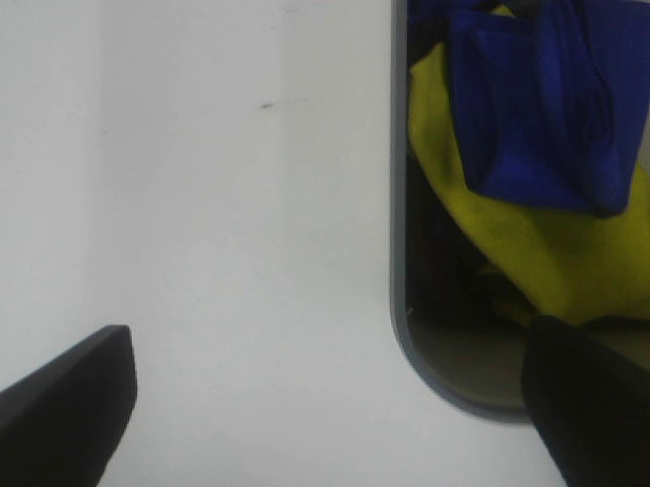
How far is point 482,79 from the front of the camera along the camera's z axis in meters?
0.350

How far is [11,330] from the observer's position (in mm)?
437

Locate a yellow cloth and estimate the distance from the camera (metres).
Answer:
[508, 233], 0.345 metres

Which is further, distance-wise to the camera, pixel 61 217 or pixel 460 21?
pixel 61 217

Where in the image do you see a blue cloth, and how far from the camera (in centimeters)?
(538,101), 33.5 centimeters

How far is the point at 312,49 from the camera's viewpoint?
1.482 feet

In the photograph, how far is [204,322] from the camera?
430 millimetres

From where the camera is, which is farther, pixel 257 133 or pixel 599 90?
pixel 257 133

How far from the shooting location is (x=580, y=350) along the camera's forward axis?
0.100m

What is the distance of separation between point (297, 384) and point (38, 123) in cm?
32.2

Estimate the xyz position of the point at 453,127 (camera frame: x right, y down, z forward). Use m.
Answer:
(0.089, -0.069, 0.354)

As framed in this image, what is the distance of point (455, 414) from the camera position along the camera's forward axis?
1.357 feet

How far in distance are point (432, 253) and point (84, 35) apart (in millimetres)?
363

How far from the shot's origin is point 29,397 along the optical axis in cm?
8.5

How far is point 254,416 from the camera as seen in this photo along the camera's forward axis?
0.420m

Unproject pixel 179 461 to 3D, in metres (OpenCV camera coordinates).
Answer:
(-0.119, 0.192, 0.418)

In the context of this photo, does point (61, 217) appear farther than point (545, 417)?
Yes

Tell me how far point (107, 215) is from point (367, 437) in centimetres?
28.9

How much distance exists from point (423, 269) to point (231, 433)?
0.207 meters
